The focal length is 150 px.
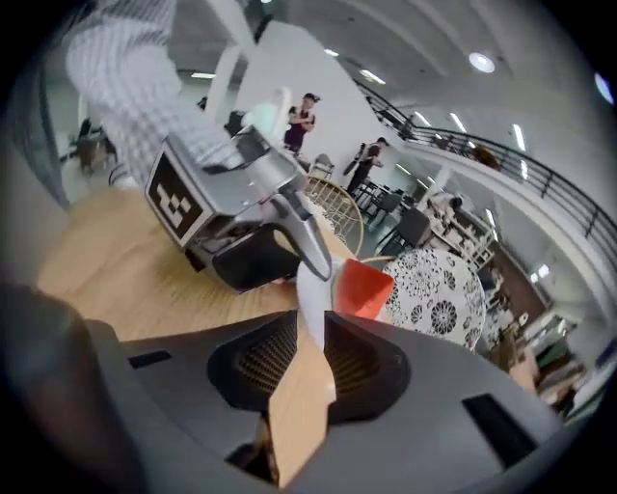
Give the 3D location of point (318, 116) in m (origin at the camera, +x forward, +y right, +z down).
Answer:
(2.839, 0.237, -3.017)

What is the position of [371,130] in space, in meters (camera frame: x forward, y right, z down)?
(3.349, 1.781, -3.171)

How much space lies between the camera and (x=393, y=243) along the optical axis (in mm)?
2155

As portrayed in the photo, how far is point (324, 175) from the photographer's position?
11.895ft

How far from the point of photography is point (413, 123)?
403.2 cm

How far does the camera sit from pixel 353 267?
165mm

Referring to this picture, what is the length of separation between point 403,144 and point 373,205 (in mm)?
3752

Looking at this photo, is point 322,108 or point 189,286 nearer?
point 189,286

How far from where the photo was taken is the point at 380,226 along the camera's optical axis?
3.299 m

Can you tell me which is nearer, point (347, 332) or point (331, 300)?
point (347, 332)

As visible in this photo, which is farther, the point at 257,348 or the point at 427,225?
the point at 427,225

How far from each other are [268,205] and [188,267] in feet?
0.373

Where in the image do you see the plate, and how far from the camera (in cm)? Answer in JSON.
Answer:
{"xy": [311, 288], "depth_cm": 18.3}

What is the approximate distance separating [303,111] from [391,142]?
14.667 feet

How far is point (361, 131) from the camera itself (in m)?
3.295

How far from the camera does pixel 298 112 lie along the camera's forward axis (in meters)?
1.690

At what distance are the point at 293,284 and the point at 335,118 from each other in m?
4.256

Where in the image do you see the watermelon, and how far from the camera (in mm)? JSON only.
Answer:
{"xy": [362, 287], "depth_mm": 146}

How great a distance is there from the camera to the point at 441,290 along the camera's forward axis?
35.1 cm
